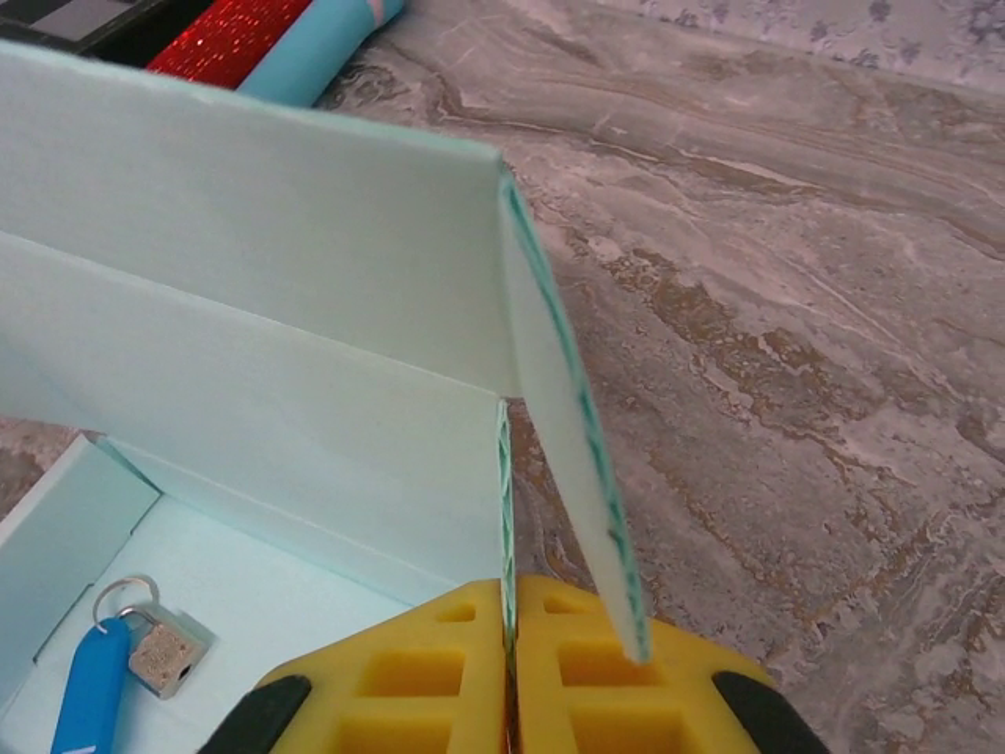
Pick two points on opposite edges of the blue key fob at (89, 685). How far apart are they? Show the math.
Real size ≈ 1.6 cm
Opposite edges: (68, 682), (122, 692)
Size in pixels = √((122 − 68)² + (692 − 682)²) = 55 px
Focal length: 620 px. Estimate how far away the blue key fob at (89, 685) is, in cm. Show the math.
Depth = focal length × real size / size in pixels = 620 × 1.6 / 55 = 18.0 cm
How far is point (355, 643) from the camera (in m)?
0.072
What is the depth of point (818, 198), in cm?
29.3
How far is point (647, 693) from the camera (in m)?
0.060
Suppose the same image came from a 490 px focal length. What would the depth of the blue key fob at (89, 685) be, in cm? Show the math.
Depth = focal length × real size / size in pixels = 490 × 1.6 / 55 = 14.3 cm
